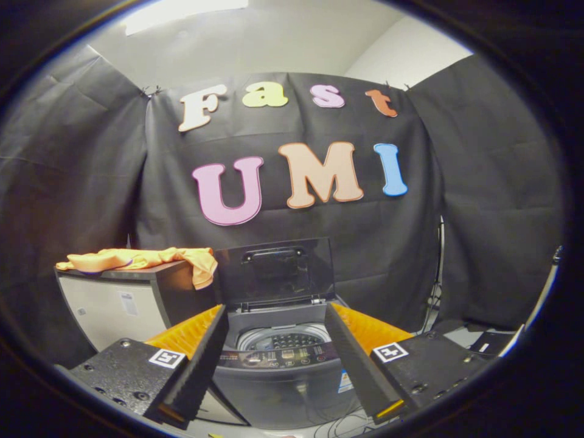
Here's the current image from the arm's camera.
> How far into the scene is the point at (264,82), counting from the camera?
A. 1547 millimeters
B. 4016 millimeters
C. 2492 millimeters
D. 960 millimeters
D
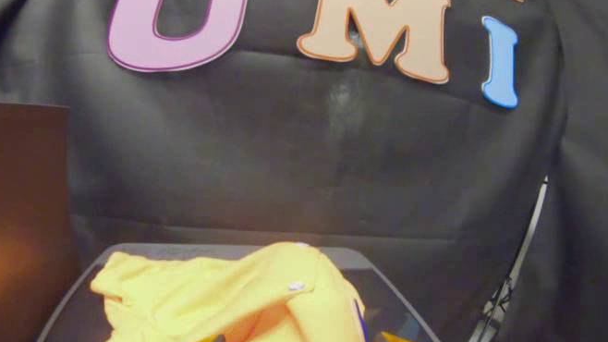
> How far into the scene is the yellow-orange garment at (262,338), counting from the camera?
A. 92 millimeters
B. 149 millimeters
B
